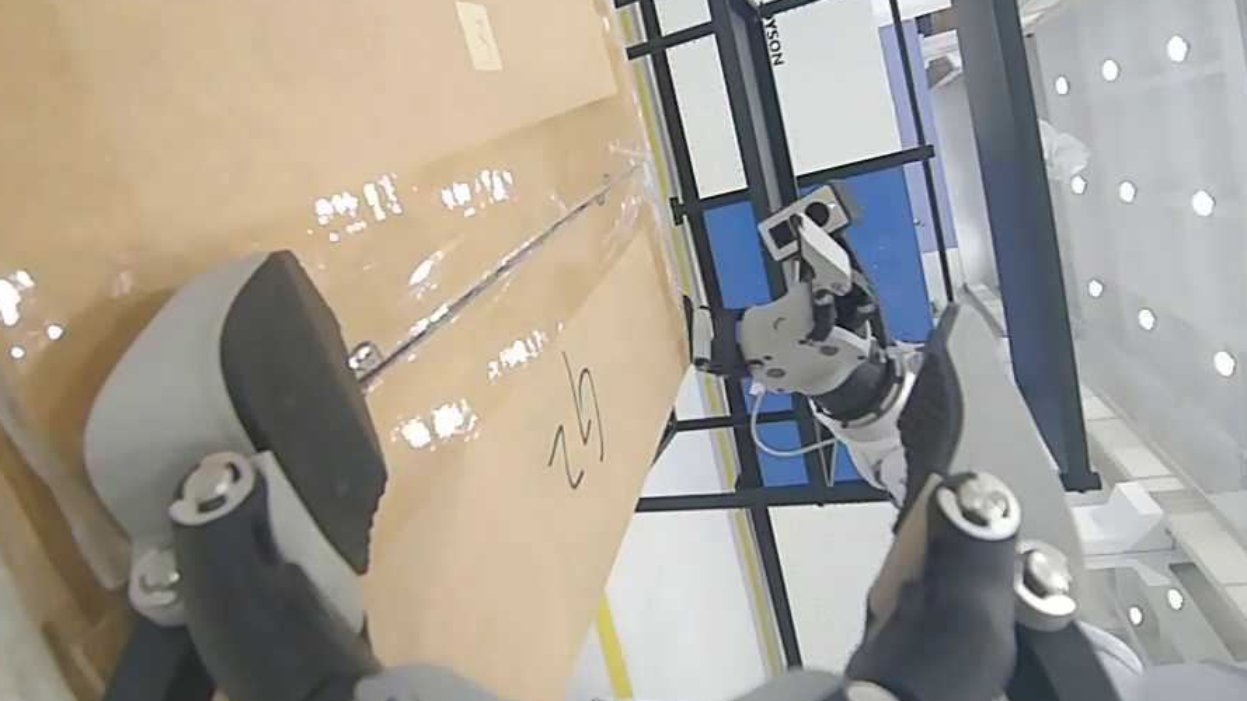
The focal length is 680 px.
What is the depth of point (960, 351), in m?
0.109
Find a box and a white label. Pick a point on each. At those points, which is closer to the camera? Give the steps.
Box: at (97, 18), depth ≈ 9.5 cm
White label: at (477, 28), depth ≈ 20.0 cm
Compare the depths: 9.5 < 20.0
Closer: box
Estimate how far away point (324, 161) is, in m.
0.132
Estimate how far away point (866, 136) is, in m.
2.856
